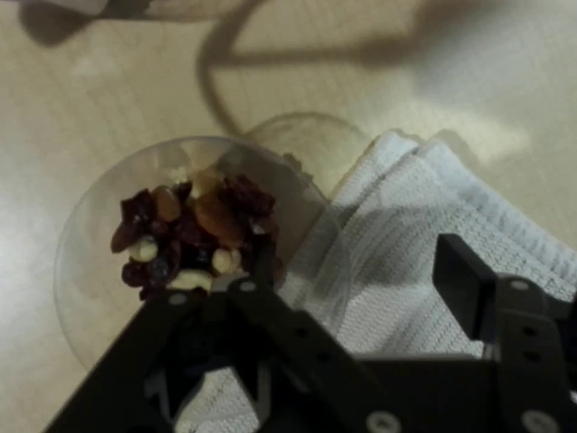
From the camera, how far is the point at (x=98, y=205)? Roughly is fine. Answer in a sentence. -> The distance from the camera to the point at (x=98, y=205) is 191 mm.
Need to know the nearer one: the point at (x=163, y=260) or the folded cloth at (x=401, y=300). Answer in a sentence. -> Of the point at (x=163, y=260) and the folded cloth at (x=401, y=300), the lower depth value goes to the point at (x=163, y=260).
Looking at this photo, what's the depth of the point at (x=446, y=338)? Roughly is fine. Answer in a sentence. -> Looking through the camera, the point at (x=446, y=338) is about 218 mm away.
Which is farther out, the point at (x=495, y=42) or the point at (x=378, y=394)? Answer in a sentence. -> Of the point at (x=495, y=42) and the point at (x=378, y=394), the more distant from the viewpoint is the point at (x=495, y=42).
